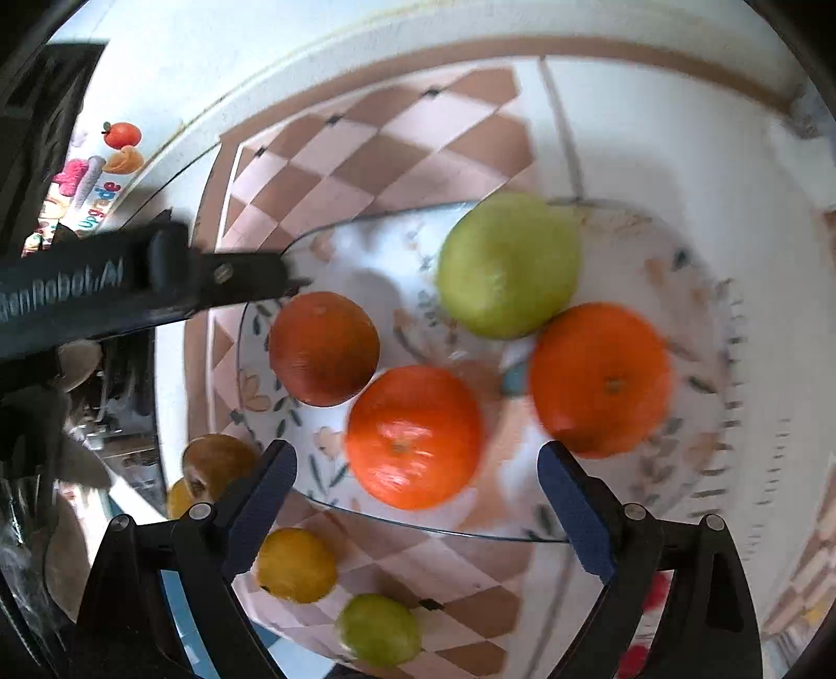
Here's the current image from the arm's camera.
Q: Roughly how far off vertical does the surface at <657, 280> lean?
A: 55 degrees
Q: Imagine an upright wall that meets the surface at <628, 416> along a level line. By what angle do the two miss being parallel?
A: 80 degrees
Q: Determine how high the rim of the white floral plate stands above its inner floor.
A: 2.1 centimetres
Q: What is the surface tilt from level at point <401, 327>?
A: 2 degrees
